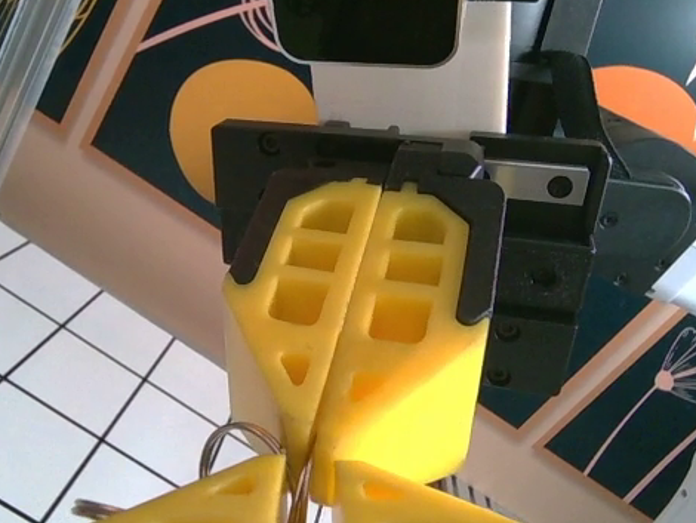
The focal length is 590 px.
What's the distance to the spot at (88, 317) from the camera position?
A. 36.7 cm
B. 22.1 cm
C. 61.1 cm
D. 101.7 cm
C.

What's the distance to the spot at (65, 242) from the camera position?
A. 49.8 cm
B. 74.0 cm
C. 33.5 cm
D. 109.9 cm
B.

What's the distance to the spot at (25, 500) from the camera position?
A. 41.1 cm
B. 18.7 cm
A.

What's the distance to the spot at (464, 97) from the camera position?
A. 9.2 cm
B. 15.4 cm
C. 5.5 cm
B.

What's the distance to the spot at (689, 101) from the camera position?
A. 64.2 cm
B. 34.8 cm
C. 118.6 cm
A.

